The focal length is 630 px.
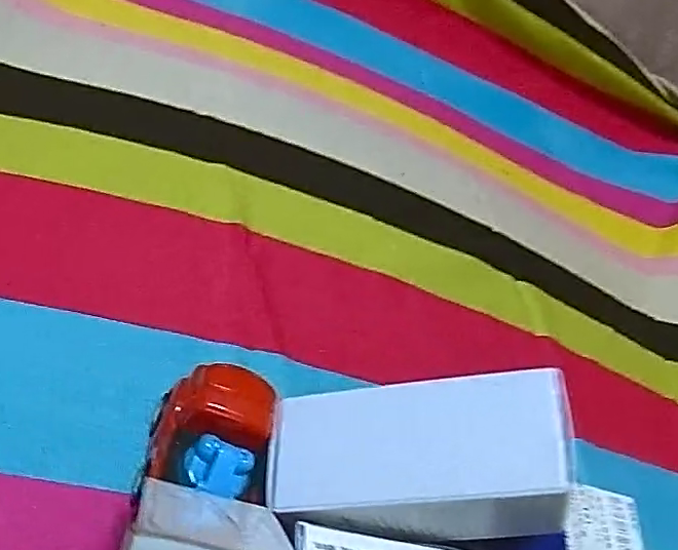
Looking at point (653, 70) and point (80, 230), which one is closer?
point (80, 230)

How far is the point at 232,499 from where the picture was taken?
14.3 centimetres

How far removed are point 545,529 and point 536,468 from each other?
1.14 inches

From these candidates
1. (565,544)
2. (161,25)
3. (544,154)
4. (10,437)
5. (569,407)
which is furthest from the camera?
(544,154)

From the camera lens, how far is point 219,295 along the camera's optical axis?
238mm

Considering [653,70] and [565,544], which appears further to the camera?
[653,70]

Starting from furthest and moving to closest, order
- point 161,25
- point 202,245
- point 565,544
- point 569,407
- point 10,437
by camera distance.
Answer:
point 161,25 > point 569,407 > point 202,245 > point 565,544 > point 10,437

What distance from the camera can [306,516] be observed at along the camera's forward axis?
0.15 meters

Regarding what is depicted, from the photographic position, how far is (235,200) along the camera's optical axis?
282 mm

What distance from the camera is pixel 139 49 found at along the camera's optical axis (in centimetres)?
33.9

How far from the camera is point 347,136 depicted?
1.254 feet

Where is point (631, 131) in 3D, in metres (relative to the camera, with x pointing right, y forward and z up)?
(0.323, 0.647, 0.178)

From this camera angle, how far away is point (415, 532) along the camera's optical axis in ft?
0.54

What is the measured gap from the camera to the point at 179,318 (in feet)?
0.72

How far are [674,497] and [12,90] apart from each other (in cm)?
42.8

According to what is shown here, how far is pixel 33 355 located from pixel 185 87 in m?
0.20

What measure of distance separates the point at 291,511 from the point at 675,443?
34.6 centimetres

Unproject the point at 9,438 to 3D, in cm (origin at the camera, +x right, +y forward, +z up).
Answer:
(-9.3, 16.0, -4.3)

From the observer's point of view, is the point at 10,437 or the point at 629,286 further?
the point at 629,286

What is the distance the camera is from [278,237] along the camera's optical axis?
11.04 inches

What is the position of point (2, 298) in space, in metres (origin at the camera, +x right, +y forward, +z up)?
(-0.108, 0.189, -0.003)

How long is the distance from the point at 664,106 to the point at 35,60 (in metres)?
0.62
